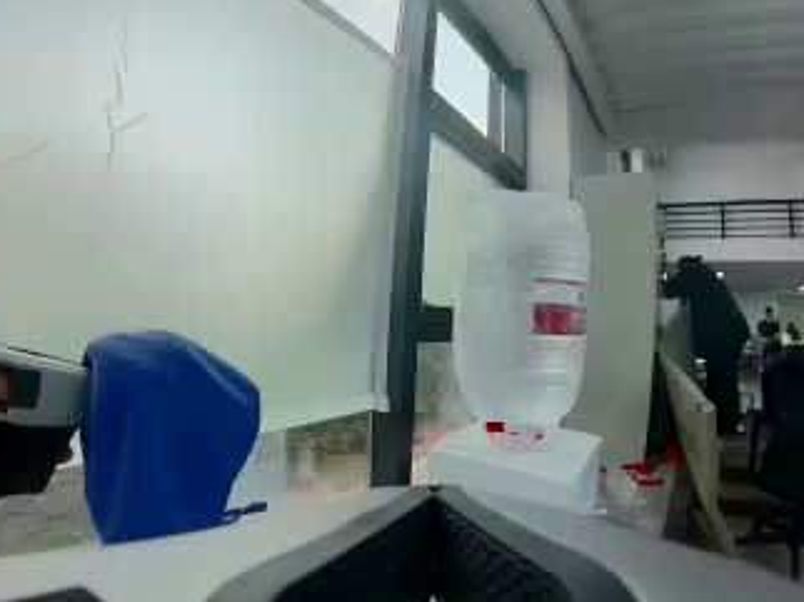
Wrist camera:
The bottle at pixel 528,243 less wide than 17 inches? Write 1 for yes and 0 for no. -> 1
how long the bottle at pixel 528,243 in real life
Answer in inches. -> Around 16.7 inches long.
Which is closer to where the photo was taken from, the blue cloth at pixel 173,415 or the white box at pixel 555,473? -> The blue cloth sits closer.
